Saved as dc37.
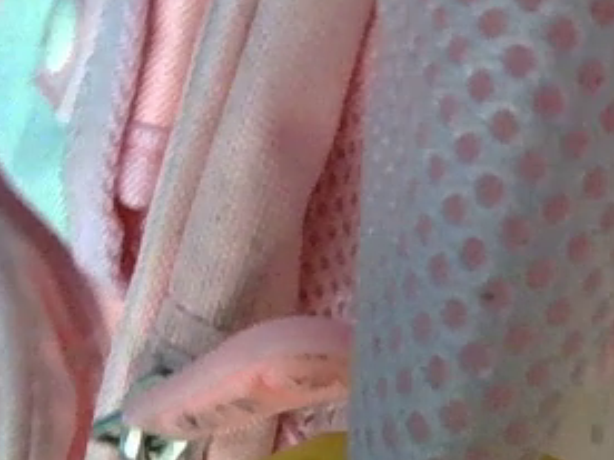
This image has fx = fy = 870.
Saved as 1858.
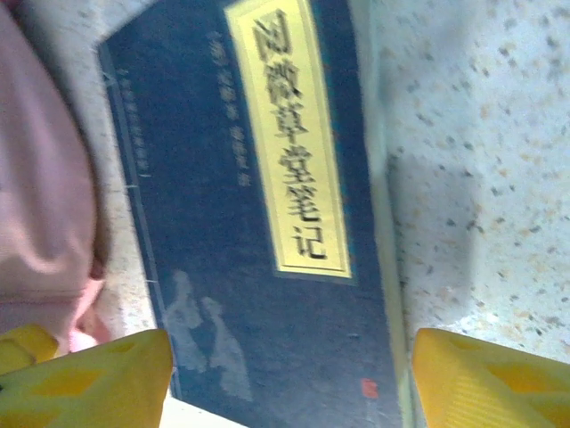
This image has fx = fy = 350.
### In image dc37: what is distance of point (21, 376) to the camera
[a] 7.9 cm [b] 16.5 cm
[b]

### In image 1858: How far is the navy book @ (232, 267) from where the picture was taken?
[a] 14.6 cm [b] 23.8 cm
[a]

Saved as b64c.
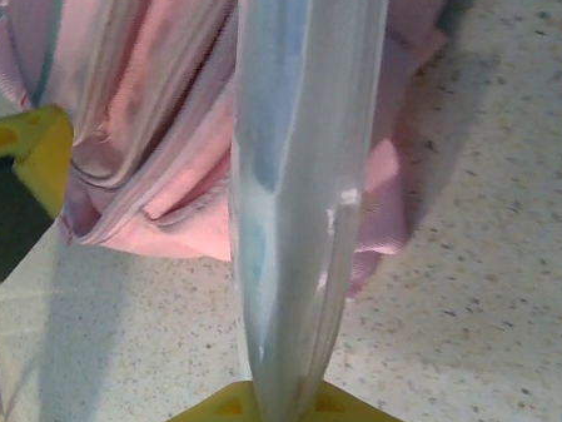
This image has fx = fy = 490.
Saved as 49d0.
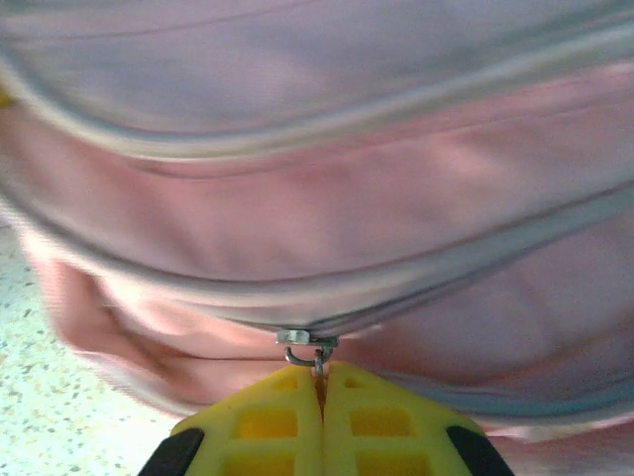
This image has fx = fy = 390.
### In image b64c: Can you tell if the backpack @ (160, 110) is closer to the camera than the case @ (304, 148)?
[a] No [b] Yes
[a]

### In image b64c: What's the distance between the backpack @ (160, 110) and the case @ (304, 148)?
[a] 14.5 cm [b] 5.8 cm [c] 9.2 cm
[a]

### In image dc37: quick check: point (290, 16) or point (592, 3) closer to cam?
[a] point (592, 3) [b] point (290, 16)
[a]

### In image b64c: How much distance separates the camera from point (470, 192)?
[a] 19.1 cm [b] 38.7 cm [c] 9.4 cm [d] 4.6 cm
[a]

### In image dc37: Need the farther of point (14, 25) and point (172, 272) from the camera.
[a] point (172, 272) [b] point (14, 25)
[b]

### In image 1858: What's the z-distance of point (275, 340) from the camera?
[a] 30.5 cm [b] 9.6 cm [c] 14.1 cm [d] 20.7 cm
[c]

